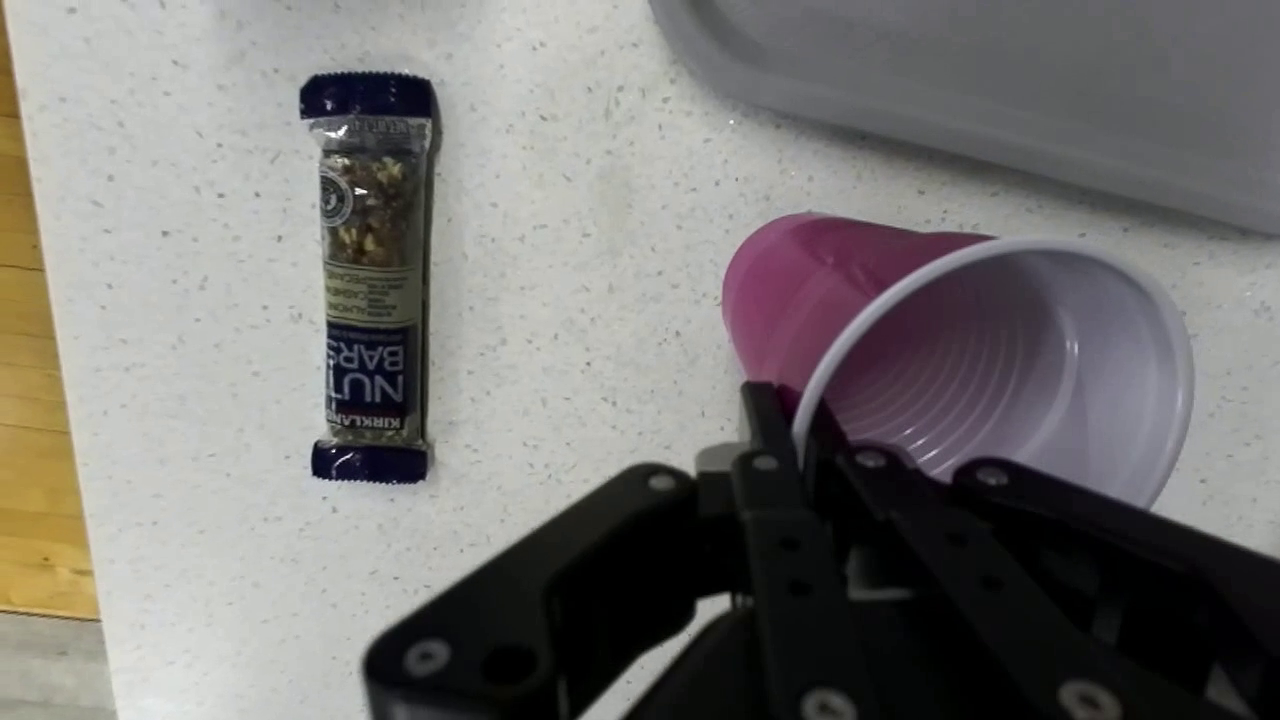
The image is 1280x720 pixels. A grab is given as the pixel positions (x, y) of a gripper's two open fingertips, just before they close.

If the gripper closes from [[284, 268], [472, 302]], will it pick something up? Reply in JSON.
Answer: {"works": true}

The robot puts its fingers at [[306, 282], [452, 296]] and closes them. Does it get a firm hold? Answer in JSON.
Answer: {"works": true}

